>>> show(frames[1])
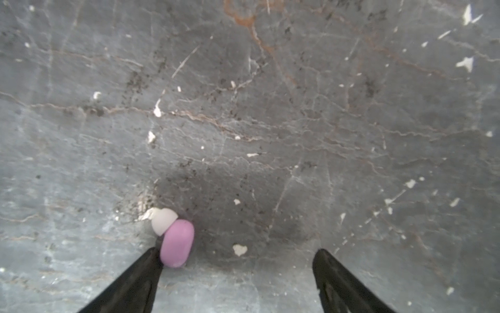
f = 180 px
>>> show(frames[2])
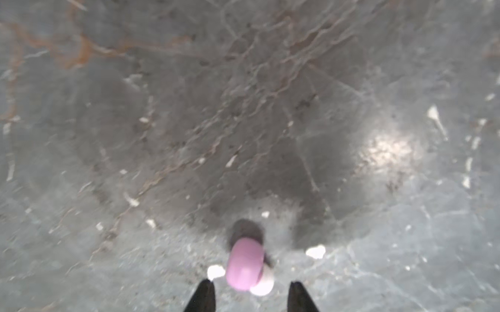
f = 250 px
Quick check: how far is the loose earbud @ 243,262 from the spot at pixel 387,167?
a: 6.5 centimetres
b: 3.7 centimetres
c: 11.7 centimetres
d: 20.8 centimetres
a
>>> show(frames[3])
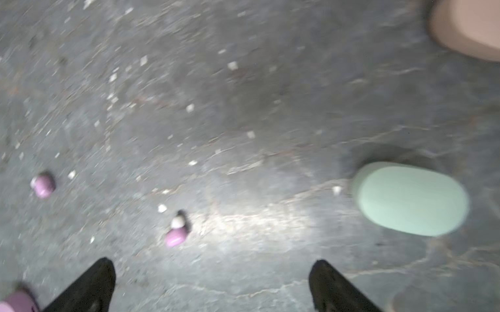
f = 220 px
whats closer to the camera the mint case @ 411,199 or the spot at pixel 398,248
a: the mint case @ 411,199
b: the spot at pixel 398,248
a
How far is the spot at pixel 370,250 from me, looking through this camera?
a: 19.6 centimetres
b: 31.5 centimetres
a
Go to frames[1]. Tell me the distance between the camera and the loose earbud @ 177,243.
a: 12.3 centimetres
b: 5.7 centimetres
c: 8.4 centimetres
c
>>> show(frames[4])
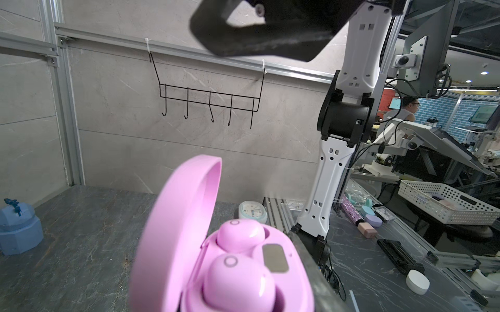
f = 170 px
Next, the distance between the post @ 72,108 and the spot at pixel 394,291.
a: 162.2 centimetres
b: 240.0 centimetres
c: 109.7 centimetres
c
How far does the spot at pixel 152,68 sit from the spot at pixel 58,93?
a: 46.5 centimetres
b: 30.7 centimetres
b
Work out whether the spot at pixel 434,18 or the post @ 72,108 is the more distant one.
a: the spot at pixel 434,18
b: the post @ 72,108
b
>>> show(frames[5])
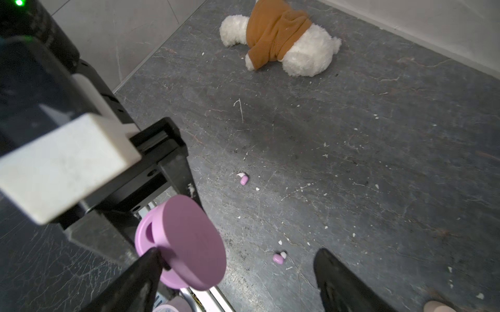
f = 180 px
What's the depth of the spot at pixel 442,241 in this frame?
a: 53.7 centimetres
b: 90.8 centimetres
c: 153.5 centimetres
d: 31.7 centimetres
d
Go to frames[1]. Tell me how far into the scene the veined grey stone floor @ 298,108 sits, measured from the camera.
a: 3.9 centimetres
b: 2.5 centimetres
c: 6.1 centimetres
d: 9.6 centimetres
d
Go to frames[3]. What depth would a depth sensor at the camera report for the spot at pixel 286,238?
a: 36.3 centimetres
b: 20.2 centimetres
b
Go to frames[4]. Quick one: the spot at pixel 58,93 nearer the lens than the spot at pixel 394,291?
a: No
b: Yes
a
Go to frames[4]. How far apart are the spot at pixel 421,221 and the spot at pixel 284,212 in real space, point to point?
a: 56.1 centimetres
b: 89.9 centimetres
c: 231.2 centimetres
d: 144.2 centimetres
b
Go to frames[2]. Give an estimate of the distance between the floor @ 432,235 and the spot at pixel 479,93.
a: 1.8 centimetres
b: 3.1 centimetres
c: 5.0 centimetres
c
